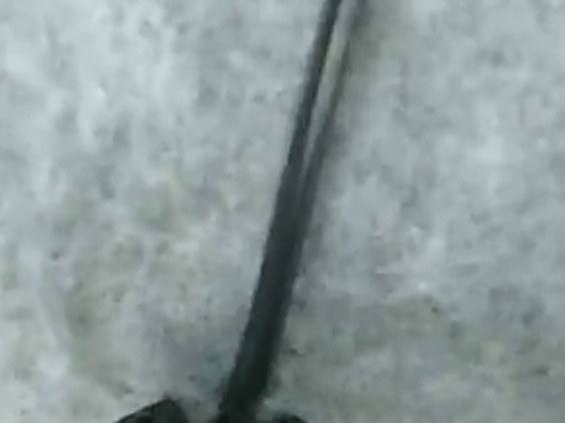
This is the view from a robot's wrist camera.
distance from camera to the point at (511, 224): 11 cm
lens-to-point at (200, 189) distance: 11 cm
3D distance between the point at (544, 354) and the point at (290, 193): 4 cm
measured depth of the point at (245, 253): 11 cm
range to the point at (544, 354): 12 cm
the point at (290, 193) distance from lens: 11 cm
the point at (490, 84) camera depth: 11 cm
